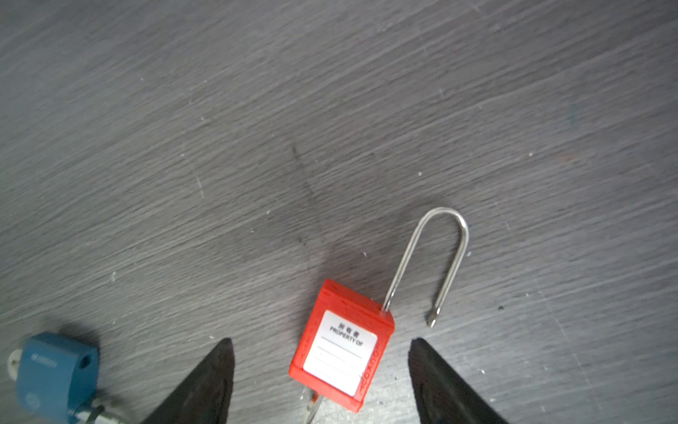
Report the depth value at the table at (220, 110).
About 0.145 meters
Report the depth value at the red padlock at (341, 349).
About 0.113 meters
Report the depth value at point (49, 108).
About 0.162 meters
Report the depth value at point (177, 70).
About 0.149 meters
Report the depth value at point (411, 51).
About 0.129 meters
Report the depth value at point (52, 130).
About 0.162 meters
